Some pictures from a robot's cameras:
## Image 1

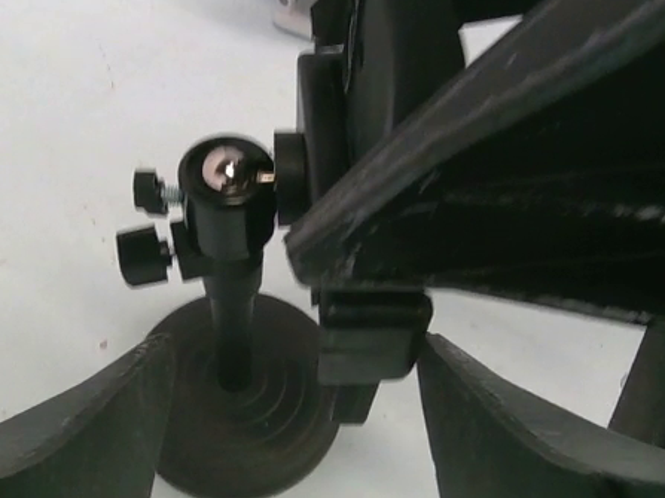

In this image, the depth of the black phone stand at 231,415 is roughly 28 cm.
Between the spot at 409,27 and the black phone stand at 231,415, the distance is 22 cm.
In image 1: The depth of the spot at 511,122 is 8 cm.
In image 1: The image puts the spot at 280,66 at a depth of 46 cm.
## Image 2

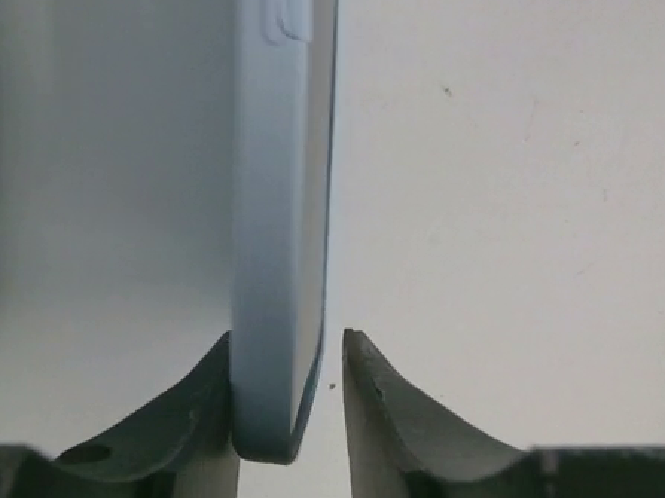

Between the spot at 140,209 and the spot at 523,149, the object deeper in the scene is the spot at 523,149.
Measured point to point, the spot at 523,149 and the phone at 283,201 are 12 cm apart.
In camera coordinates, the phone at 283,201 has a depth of 9 cm.
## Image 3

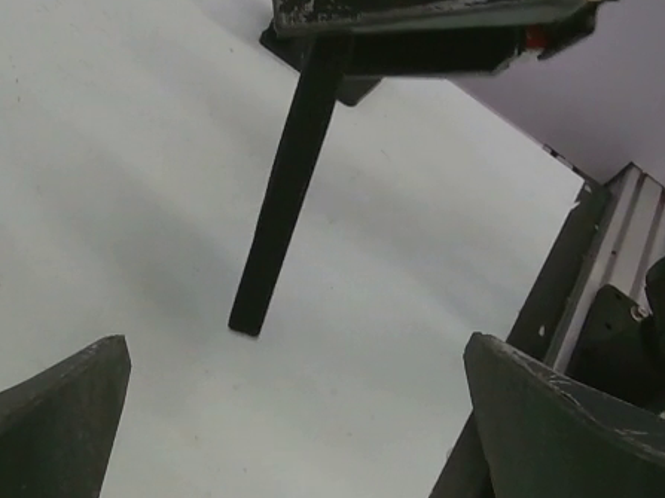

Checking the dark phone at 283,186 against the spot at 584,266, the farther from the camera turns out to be the spot at 584,266.
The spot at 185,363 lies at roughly 35 cm from the camera.
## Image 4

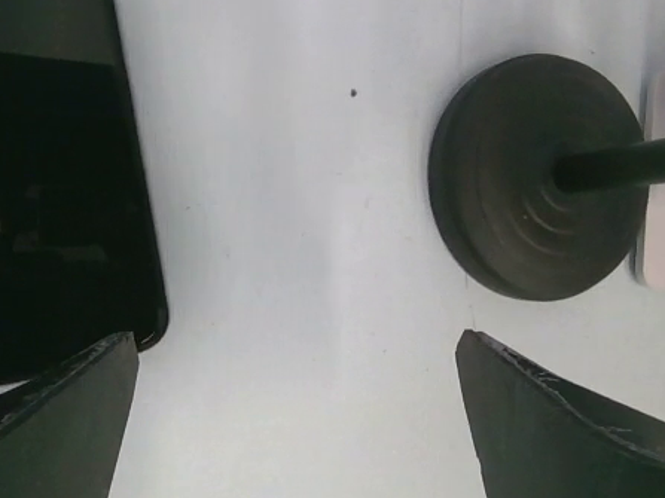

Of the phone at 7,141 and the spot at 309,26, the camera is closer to the phone at 7,141.
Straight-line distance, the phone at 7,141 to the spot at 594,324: 27 cm.
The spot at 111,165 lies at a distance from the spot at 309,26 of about 10 cm.
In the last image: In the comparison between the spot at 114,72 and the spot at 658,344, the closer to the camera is the spot at 114,72.
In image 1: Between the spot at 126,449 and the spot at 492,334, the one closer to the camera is the spot at 126,449.
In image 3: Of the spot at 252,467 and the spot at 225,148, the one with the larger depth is the spot at 225,148.
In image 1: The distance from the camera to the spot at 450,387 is 11 cm.
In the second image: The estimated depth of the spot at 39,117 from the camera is 14 cm.
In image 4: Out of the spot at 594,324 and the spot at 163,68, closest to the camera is the spot at 163,68.
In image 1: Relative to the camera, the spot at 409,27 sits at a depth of 11 cm.
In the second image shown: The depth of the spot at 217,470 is 9 cm.
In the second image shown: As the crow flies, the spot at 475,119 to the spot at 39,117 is 12 cm.
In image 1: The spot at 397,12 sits 11 cm from the camera.
